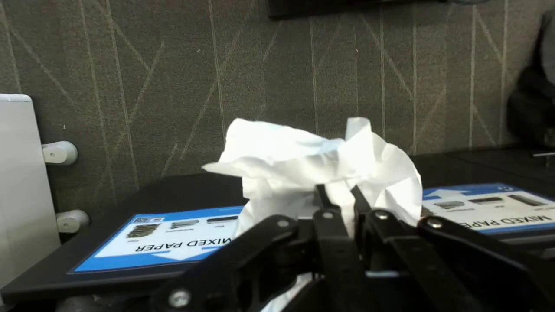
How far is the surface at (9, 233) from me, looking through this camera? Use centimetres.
Around 85.2 cm
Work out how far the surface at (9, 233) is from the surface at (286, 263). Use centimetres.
Around 104.3 cm
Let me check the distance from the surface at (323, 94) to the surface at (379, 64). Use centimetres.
Around 20.4 cm
